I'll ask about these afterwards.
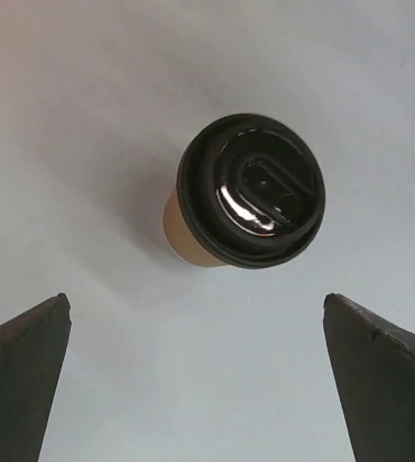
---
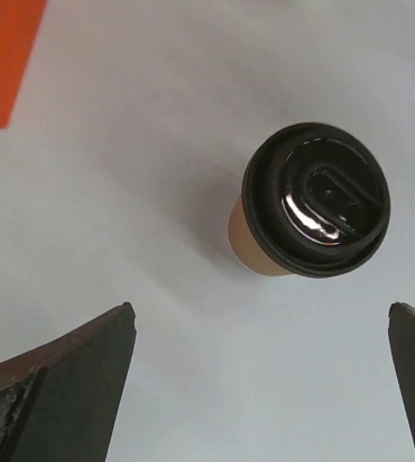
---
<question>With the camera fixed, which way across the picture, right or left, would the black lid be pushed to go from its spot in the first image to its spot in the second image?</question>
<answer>right</answer>
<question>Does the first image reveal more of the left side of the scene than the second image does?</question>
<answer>no</answer>
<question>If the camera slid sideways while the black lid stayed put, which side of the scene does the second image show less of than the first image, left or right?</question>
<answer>right</answer>
